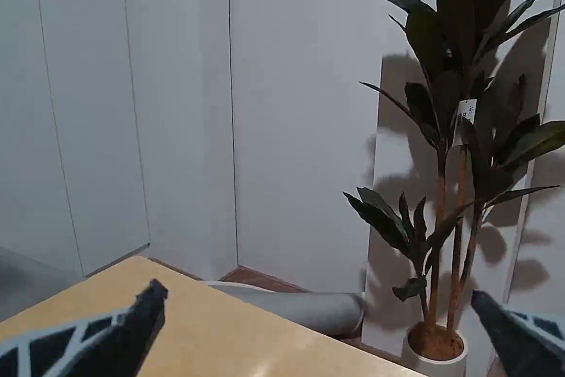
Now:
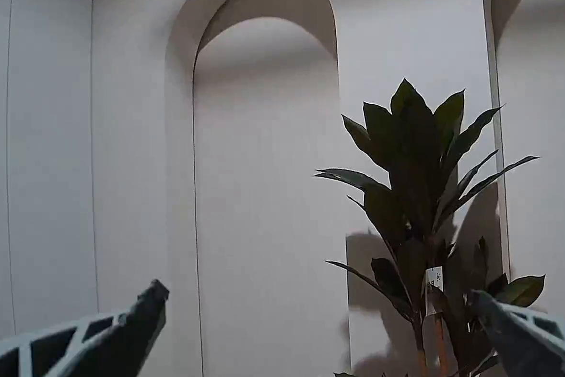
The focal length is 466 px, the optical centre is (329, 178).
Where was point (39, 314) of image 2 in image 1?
[78, 113]
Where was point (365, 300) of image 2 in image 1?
[394, 123]
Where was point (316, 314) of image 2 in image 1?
[345, 130]
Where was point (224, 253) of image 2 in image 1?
[257, 62]
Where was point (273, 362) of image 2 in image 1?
[300, 170]
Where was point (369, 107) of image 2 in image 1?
out of view
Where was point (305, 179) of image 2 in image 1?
out of view
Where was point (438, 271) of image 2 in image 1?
[471, 103]
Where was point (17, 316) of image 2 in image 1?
[57, 115]
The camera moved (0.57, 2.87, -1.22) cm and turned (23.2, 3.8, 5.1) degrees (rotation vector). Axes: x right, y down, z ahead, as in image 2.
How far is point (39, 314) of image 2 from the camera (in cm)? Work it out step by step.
Same point in image 1: (78, 113)
Lens distortion: too large to triangulate
Estimated depth ≈ 174.7 cm
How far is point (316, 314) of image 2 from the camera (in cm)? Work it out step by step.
Same point in image 1: (345, 130)
Lens distortion: small
Corrected for the turn = (345, 130) rotated by (-23.2, -3.8, -5.1) degrees = (318, 323)
Shift in y = 323 - 314 = 9 px, too small to triangulate
Estimated depth ≈ 177.8 cm
